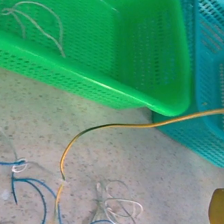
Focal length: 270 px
### The white coil at pixel 119,211, left of the hand or right of it?
right

### If we only count the gripper's forward direction, how far is the white coil at pixel 119,211 from the fingertips (mm)? Just the number.
178

